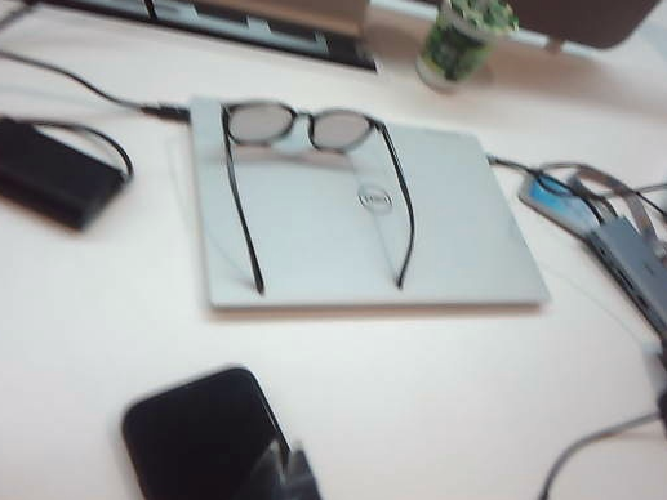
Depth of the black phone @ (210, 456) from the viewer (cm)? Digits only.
32.8

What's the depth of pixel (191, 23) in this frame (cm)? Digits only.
57.5

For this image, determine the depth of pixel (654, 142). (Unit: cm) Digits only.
78.8

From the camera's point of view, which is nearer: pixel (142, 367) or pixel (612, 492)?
pixel (142, 367)

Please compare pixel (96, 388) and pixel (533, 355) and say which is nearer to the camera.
pixel (96, 388)

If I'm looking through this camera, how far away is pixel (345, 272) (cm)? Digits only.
44.0

